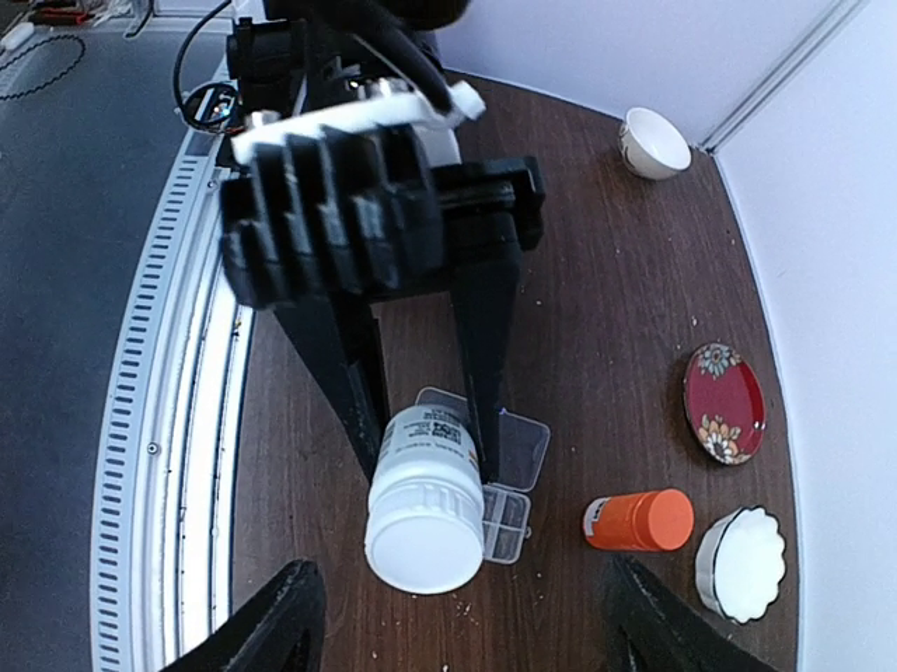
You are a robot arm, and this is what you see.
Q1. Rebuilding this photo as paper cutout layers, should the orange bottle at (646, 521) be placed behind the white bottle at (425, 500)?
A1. yes

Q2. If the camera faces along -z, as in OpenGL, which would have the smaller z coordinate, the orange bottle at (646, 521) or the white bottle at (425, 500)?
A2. the orange bottle

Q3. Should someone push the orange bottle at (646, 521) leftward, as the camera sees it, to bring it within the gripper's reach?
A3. yes

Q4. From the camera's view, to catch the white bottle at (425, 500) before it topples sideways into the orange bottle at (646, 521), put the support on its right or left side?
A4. right

